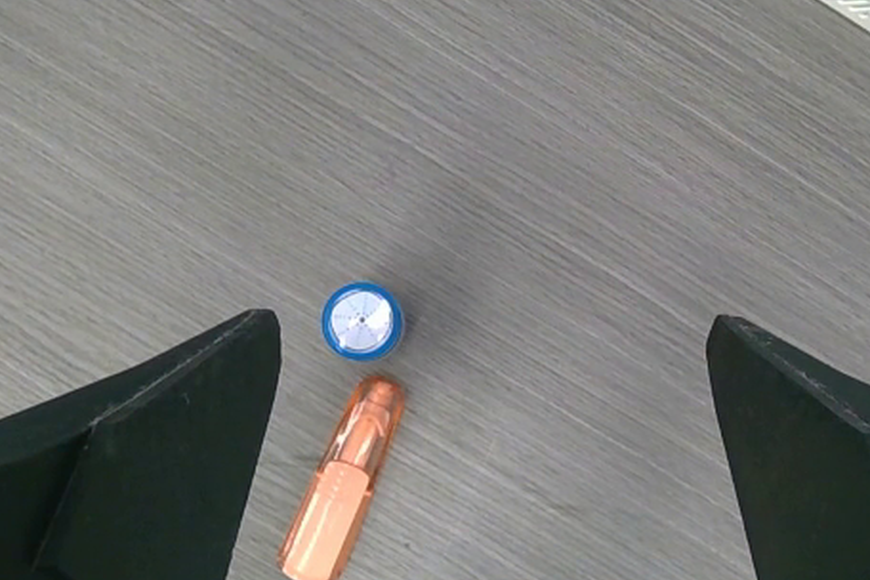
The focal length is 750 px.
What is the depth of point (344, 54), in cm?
34.1
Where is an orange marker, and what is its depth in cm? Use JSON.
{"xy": [323, 533], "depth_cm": 29.8}
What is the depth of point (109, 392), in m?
0.097
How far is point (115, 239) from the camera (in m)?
0.316
